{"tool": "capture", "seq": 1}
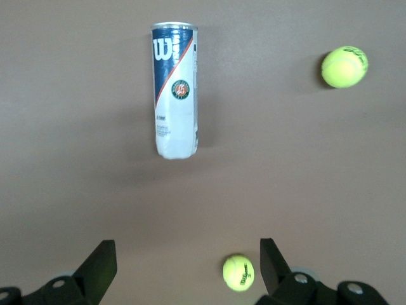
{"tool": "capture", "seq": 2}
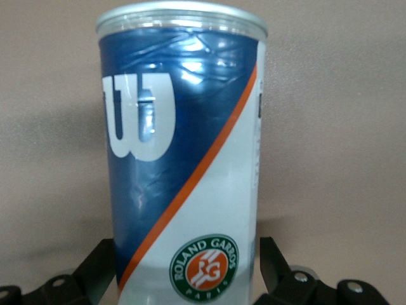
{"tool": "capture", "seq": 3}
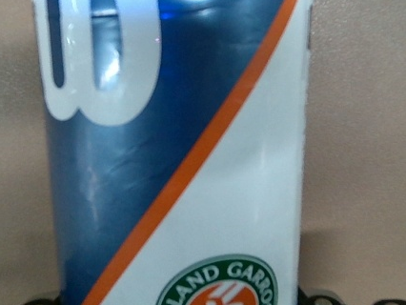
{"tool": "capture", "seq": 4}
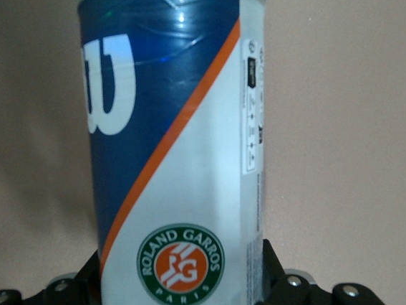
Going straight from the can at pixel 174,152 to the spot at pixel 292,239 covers 12cm.
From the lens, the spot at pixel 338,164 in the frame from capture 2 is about 16cm away.
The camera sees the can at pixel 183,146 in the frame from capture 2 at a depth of 9cm.
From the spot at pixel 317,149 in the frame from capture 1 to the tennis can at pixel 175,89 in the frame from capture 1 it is 31cm.
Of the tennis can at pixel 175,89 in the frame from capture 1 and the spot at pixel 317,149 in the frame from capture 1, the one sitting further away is the spot at pixel 317,149 in the frame from capture 1.
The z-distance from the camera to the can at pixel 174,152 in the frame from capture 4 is 10cm.
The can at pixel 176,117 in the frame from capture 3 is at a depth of 7cm.
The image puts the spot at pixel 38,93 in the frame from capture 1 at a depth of 45cm.
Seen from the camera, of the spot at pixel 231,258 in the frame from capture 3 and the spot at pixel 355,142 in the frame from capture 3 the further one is the spot at pixel 355,142 in the frame from capture 3.
